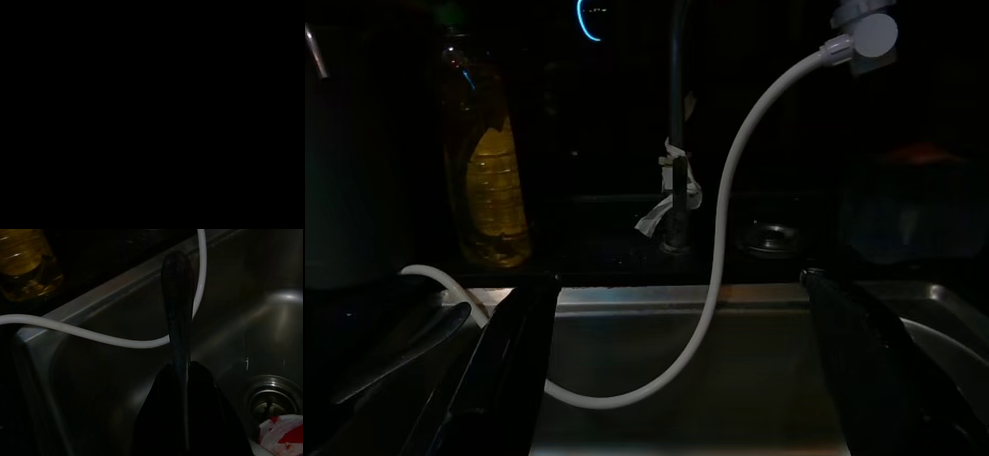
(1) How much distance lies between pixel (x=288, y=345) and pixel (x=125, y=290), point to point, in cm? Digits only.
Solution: 32.0
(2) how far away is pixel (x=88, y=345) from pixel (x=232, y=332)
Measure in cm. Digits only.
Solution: 29.5
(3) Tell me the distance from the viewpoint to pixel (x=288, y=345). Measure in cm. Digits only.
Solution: 44.9
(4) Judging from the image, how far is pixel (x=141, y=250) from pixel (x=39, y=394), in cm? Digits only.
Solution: 23.3
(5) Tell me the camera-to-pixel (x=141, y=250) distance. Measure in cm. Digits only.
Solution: 35.1
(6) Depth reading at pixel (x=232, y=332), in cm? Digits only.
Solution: 48.0
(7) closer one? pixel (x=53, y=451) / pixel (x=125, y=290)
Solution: pixel (x=53, y=451)
